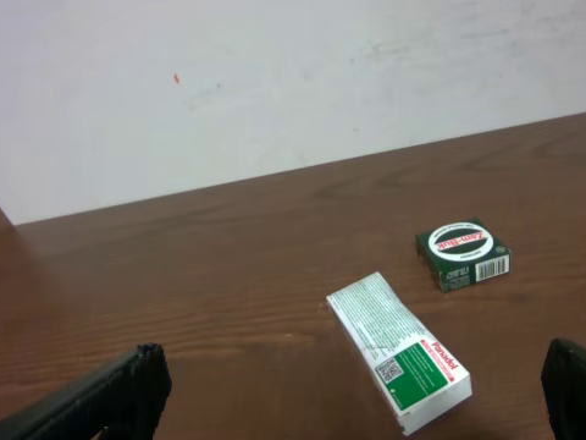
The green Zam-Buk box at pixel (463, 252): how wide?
6.5 cm
